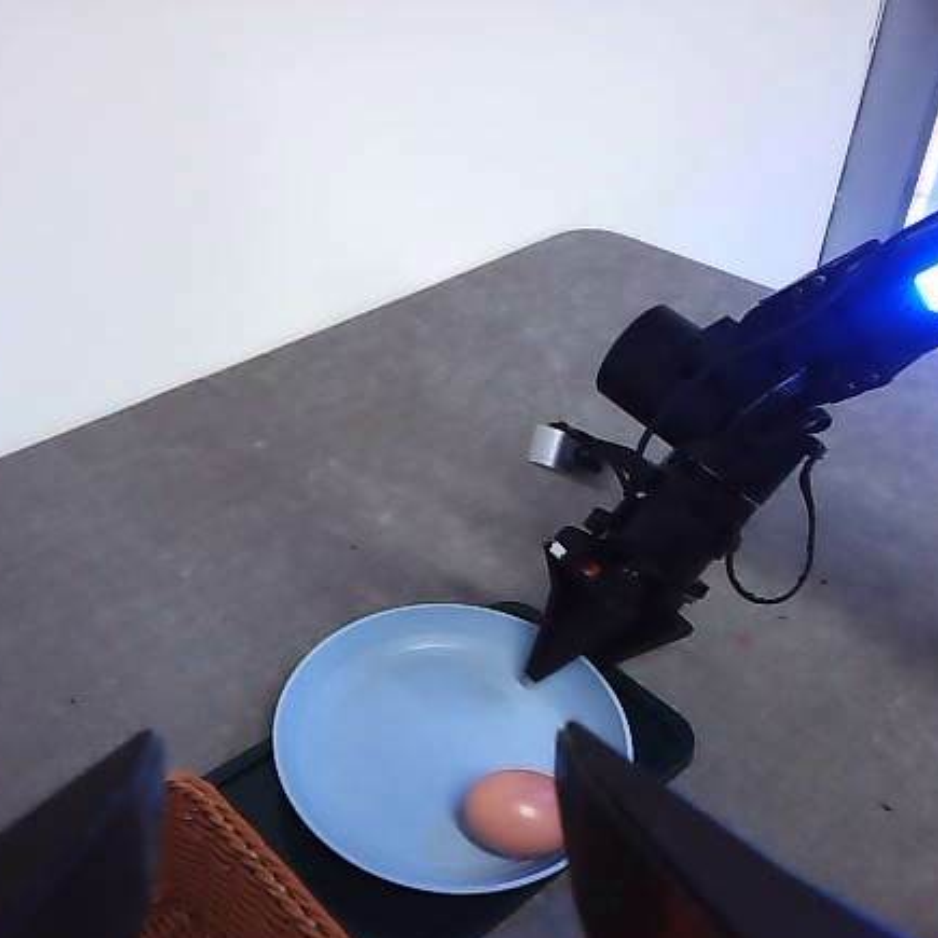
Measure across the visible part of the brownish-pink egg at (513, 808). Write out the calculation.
True size ≈ 4.4 cm
Edge pixels: (513, 770), (513, 857)
Size in the image = 857 - 770 = 87 px
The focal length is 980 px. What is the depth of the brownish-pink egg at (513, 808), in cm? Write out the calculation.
Depth = focal length × true size / size in the image = 980 × 4.4 / 87 = 49.6 cm
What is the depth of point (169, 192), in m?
0.84
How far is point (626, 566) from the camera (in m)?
0.56
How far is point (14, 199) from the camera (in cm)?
75.6
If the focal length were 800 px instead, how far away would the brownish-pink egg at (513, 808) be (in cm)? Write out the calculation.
Depth = focal length × true size / size in the image = 800 × 4.4 / 87 = 40.5 cm
